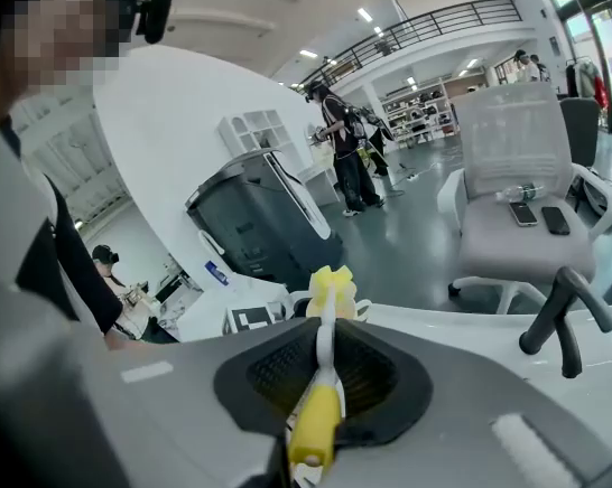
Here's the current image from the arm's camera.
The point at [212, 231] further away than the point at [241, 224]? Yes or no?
yes
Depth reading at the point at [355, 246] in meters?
1.48 meters
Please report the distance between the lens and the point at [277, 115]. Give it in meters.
2.32 meters
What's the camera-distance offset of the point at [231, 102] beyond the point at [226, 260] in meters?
0.81 meters
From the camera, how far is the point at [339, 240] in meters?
1.47 meters
